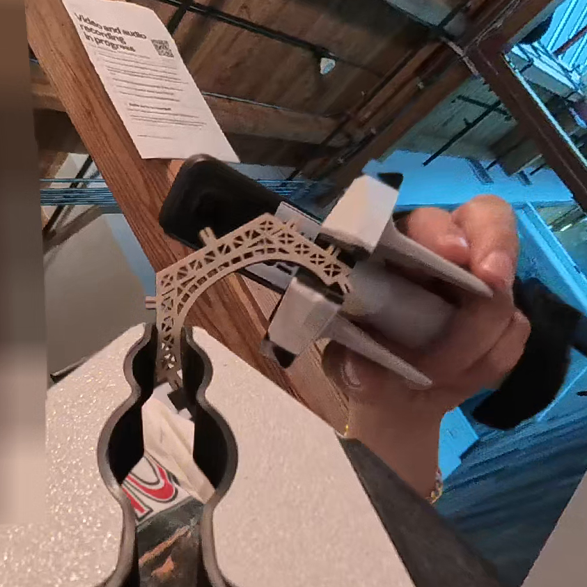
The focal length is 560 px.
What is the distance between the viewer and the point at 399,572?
0.072m

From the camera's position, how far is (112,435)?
0.292ft

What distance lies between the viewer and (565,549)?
19.64 inches

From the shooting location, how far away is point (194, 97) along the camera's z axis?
50.10 inches

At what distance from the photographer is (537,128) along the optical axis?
5.313m

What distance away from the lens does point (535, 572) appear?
478mm

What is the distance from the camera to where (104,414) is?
3.60 inches
